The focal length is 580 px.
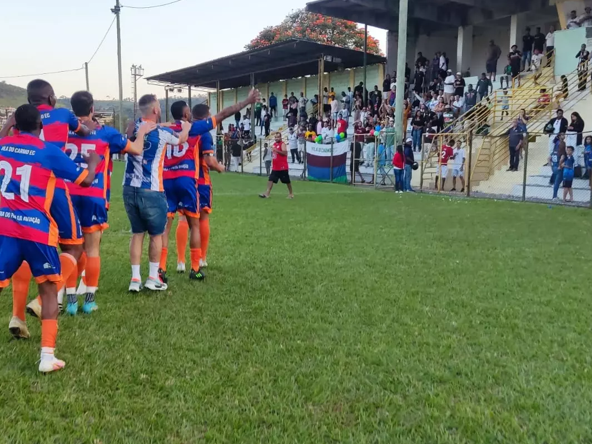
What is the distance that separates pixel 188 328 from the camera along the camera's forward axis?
14.7 feet

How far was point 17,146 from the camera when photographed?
354 cm

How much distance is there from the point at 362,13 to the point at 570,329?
26701 mm

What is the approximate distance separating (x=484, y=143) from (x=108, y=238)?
14149mm

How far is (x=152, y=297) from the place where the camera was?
542 centimetres

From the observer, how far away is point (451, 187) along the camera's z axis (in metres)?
19.3

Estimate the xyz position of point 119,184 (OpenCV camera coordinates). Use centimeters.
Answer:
(-630, -135, 2034)

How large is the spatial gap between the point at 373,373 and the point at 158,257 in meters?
2.71

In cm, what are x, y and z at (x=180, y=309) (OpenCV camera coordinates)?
(-101, 77, 502)

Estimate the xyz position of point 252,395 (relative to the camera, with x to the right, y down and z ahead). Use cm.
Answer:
(-25, 99, 328)

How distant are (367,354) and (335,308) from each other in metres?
1.16

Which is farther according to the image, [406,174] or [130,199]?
[406,174]

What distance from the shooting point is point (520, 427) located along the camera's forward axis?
2.99m

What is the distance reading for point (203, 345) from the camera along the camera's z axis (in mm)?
4085

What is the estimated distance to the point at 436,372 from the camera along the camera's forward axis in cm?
367

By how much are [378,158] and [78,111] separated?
17.7 m

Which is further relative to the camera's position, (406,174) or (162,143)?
(406,174)

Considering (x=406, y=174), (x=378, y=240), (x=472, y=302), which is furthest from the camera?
(x=406, y=174)

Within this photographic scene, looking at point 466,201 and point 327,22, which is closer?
point 466,201

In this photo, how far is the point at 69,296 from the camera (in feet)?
15.9

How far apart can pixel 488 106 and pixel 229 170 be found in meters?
14.9

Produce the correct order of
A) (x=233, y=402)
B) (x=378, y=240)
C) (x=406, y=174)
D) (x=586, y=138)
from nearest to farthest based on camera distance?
(x=233, y=402) → (x=378, y=240) → (x=586, y=138) → (x=406, y=174)

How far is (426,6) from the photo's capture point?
27870 mm
